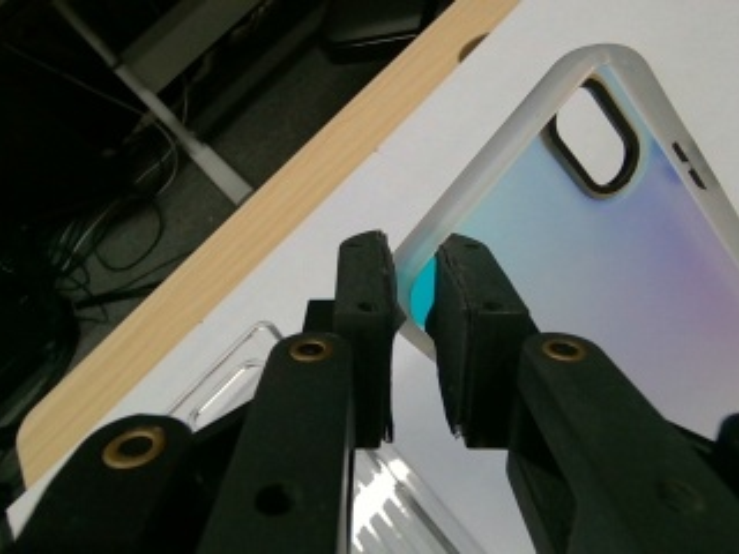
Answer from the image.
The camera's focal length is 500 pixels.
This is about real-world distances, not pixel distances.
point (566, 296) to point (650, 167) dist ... 4 cm
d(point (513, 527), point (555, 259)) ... 19 cm
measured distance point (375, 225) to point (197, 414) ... 18 cm
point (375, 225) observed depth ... 38 cm
